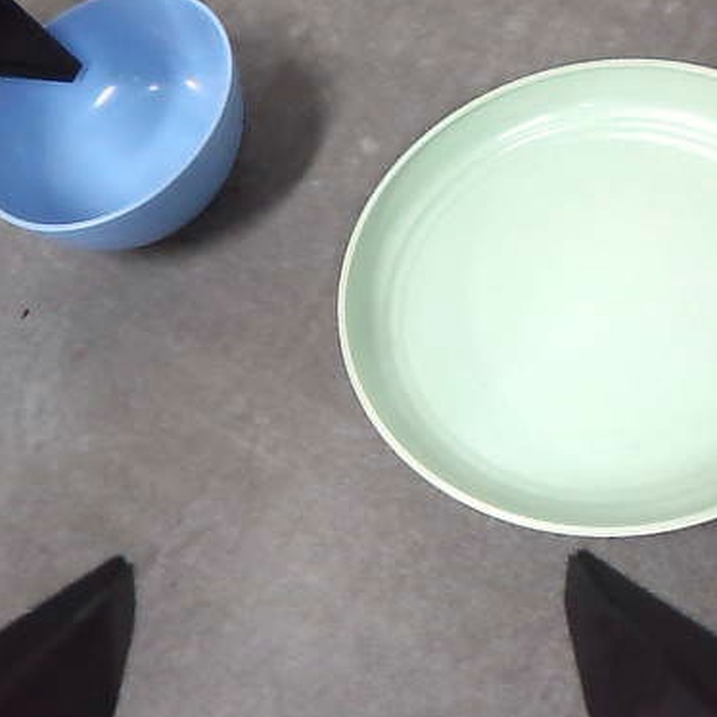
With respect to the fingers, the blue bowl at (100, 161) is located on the left.
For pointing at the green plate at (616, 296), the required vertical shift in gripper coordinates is down.
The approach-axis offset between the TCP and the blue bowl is 0.346 m.
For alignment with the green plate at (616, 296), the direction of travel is right.
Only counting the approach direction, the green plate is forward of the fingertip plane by 0.225 m.
